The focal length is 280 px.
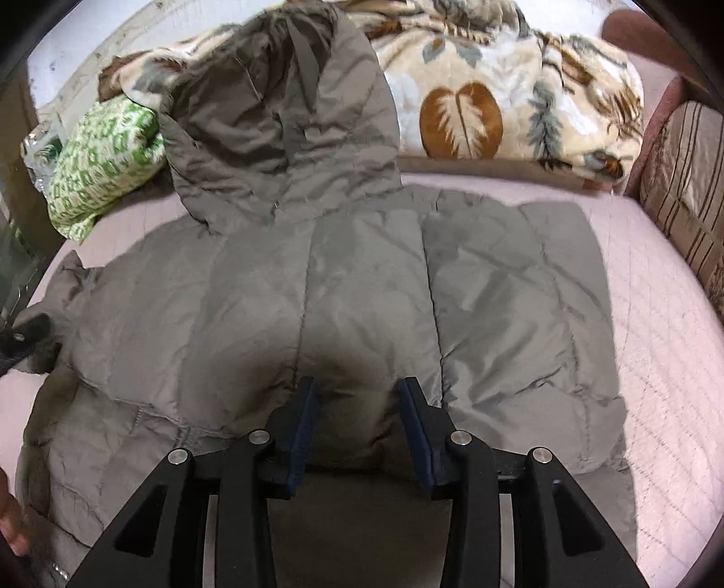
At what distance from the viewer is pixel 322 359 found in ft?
0.416

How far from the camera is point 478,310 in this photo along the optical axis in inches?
4.93

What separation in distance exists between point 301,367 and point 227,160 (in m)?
0.291

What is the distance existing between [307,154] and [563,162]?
339mm

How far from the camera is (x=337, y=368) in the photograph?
12.4 cm

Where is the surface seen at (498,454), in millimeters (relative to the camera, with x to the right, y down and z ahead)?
(44, 44, 69)

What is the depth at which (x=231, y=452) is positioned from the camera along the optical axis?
65 mm

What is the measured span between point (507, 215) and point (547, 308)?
8.0 cm

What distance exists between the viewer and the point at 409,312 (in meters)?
0.140

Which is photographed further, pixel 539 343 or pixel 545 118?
pixel 545 118

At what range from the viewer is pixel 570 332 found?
0.347ft

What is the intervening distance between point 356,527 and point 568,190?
486mm

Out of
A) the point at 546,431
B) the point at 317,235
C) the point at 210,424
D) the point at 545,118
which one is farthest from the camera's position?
the point at 545,118

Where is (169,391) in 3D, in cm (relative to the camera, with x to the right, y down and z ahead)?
(-10.7, 4.6, 12.8)

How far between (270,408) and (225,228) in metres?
0.198

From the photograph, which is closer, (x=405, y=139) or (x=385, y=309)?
(x=385, y=309)

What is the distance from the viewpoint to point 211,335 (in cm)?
14.1

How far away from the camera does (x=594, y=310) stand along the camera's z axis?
111mm

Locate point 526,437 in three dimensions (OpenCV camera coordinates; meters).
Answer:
(0.069, 0.052, 0.091)

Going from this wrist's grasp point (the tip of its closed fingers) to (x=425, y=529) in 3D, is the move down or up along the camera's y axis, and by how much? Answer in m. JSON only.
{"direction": "down", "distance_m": 0.055}

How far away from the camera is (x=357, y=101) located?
0.209m

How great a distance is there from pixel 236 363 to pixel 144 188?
0.573 meters

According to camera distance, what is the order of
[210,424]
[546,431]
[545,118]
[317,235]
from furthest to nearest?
[545,118], [317,235], [210,424], [546,431]

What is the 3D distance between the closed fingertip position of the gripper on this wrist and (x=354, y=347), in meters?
0.020

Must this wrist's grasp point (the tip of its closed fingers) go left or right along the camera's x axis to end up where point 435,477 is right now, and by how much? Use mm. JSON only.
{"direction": "right", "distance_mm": 20}

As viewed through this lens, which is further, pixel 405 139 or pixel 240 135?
pixel 405 139

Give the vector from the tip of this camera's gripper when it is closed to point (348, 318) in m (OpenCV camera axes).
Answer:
(-0.005, -0.033, 0.009)
